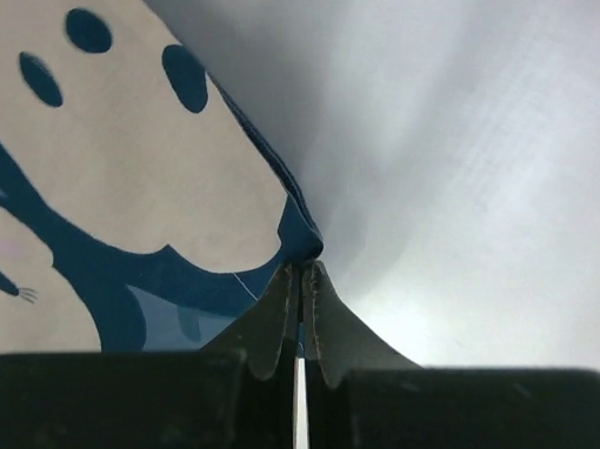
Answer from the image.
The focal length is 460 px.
the surface at (120, 119) depth (centimetres) = 15.2
further back: the surface at (431, 33) or the surface at (550, 194) = surface at (550, 194)
the surface at (57, 218) → the surface at (374, 233) length (centimetres) = 12.5
